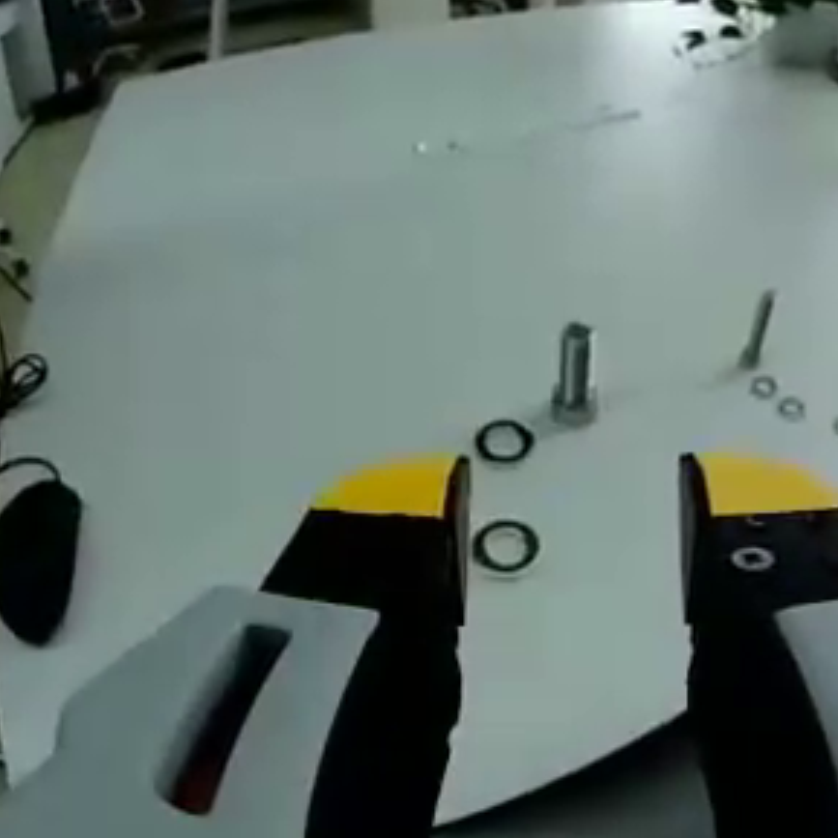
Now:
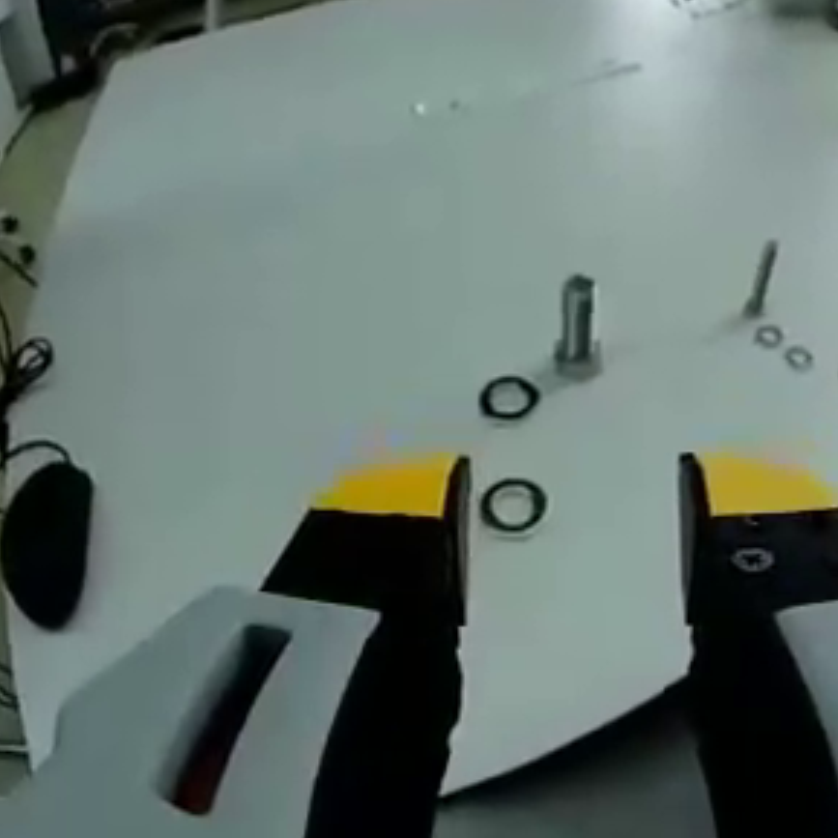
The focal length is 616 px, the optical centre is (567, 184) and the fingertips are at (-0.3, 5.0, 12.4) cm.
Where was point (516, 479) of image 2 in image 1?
[509, 521]
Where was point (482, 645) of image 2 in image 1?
[479, 665]
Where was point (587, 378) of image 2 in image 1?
[583, 425]
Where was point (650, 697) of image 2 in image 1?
[651, 729]
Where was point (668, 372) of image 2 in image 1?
[663, 419]
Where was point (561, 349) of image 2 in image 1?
[558, 394]
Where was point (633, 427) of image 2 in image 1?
[628, 474]
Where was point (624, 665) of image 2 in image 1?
[624, 692]
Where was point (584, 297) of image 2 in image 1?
[581, 343]
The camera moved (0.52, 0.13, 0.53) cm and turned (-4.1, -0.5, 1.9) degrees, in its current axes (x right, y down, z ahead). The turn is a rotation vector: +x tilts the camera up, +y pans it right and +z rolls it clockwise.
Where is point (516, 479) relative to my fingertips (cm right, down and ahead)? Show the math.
Same point in image 1: (509, 521)
Lens distortion: too large to triangulate
Depth by eye ≈ 30.7 cm
Right of the camera ≈ -2.8 cm
Down from the camera ≈ 16.1 cm
From the fingertips = (right, down, depth) − fingertips = (-2.8, 16.1, 30.7) − (-0.3, 5.0, 12.4) = (-2.5, 11.1, 18.3) cm
Would the fingertips close on that exact spot? no
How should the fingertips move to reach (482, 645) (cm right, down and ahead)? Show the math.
Same point in image 1: (479, 665)
Lens distortion: too large to triangulate
Depth by eye ≈ 22.6 cm
Right of the camera ≈ -3.9 cm
Down from the camera ≈ 21.5 cm
From the fingertips = (right, down, depth) − fingertips = (-3.9, 21.5, 22.6) − (-0.3, 5.0, 12.4) = (-3.6, 16.5, 10.2) cm
Would the fingertips close on that exact spot? no
